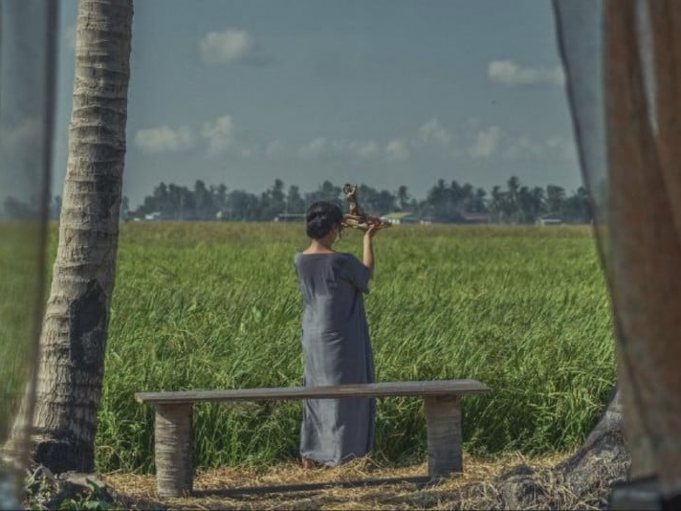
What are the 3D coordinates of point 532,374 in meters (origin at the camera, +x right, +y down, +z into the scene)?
(1.32, 0.82, 9.27)

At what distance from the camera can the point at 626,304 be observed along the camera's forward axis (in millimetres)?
3574

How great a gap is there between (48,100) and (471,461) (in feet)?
15.9

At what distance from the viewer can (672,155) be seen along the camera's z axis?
3620mm

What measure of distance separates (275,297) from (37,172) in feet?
37.6

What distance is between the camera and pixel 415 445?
8398mm

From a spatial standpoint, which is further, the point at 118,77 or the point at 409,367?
the point at 409,367

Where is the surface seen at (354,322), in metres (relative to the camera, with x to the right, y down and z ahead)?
(0.08, 0.37, 7.52)

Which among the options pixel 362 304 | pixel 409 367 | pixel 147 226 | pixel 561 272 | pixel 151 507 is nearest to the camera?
pixel 151 507

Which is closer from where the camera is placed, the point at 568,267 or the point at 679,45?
the point at 679,45

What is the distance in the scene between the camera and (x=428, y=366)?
31.4 ft

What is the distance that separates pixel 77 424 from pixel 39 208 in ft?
9.55

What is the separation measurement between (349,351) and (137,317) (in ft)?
18.9

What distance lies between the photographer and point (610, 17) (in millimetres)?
3648

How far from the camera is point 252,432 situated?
8219mm

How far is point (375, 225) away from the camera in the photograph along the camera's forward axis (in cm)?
734

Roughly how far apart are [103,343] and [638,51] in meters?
3.66

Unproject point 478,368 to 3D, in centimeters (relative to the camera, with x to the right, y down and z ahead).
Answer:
(97, 80, 946)

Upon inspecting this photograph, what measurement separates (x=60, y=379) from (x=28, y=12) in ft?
10.0

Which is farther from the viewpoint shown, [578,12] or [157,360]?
[157,360]

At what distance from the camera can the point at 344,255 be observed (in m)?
7.38

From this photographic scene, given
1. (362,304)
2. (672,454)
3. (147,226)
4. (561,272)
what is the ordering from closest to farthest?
(672,454)
(362,304)
(561,272)
(147,226)

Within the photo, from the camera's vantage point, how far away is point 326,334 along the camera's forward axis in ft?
24.6
